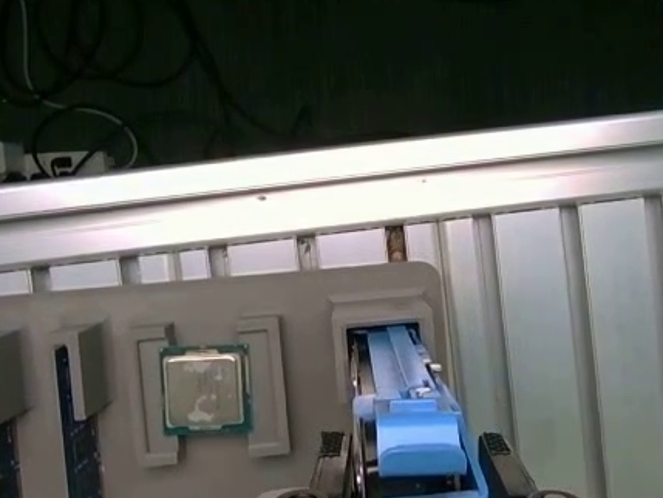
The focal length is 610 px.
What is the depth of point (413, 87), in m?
1.11
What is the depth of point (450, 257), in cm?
27.8
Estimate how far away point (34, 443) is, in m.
0.26
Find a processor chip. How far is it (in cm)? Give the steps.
Pixel: (204, 379)
Edges: (204, 347), (207, 432)
Size in pixels = sqrt((207 - 204)^2 + (432 - 347)^2) = 85 px
Actual size ≈ 3.6 cm
Distance = focal length * actual size / size in pixels = 610 * 3.6 / 85 = 25.8 cm
